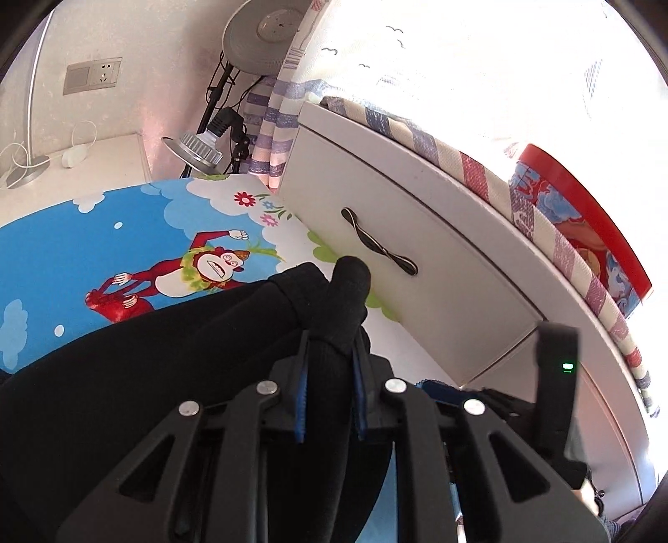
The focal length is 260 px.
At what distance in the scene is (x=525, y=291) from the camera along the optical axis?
19.4 cm

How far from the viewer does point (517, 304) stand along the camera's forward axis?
0.204 m

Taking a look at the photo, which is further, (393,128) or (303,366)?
(393,128)

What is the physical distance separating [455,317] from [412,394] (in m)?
0.214

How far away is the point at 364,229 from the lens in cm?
31.6

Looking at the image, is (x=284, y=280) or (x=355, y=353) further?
(x=284, y=280)

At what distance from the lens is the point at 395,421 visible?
6.8 cm

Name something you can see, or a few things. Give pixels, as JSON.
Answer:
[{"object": "black pants", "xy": [167, 346]}]

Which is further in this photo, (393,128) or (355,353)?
(393,128)

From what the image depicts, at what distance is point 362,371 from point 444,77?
359mm

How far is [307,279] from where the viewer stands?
0.732ft

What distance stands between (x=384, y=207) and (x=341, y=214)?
67 millimetres

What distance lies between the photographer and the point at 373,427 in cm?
6.5

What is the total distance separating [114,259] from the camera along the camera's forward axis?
0.201 metres

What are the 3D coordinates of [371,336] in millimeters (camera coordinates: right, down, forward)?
(42, 67, 273)

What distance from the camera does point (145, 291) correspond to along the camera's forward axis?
0.647 feet

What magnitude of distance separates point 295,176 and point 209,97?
0.420 m

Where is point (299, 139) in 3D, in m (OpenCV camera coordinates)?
(-0.052, -0.207, 0.351)
